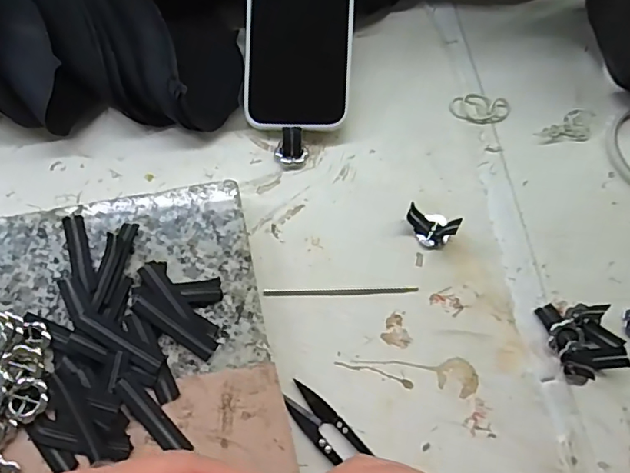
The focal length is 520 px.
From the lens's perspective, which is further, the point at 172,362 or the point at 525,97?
the point at 525,97

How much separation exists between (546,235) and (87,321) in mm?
320

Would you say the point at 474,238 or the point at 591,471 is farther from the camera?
the point at 474,238

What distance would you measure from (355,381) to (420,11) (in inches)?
12.80

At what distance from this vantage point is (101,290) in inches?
12.59

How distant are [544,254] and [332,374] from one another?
0.575 feet

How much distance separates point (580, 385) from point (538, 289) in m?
0.066

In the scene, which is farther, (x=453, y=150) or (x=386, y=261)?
(x=453, y=150)

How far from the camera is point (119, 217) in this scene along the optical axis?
0.345m

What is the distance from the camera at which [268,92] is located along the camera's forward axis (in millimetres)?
401

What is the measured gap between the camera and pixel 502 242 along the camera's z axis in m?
0.388

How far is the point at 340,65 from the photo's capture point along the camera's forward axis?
1.304ft

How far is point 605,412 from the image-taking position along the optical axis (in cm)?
34.9

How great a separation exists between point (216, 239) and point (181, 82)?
12.4cm

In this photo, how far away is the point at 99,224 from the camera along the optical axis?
0.341 m

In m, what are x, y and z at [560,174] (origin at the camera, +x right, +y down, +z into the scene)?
(0.185, -0.047, 0.415)

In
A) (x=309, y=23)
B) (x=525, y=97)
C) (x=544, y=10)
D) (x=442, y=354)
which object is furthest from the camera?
(x=544, y=10)

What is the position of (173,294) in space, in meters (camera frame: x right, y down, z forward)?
(-0.089, 0.037, 0.321)

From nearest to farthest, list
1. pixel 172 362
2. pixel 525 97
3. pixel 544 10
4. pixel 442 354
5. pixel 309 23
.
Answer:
pixel 172 362 → pixel 442 354 → pixel 309 23 → pixel 525 97 → pixel 544 10

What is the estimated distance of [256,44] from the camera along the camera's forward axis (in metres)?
0.400

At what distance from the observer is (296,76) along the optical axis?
15.81 inches

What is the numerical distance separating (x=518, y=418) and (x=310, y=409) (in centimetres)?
12.9

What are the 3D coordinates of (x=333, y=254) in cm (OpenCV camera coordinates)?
(1.3, 1.3, 37.4)
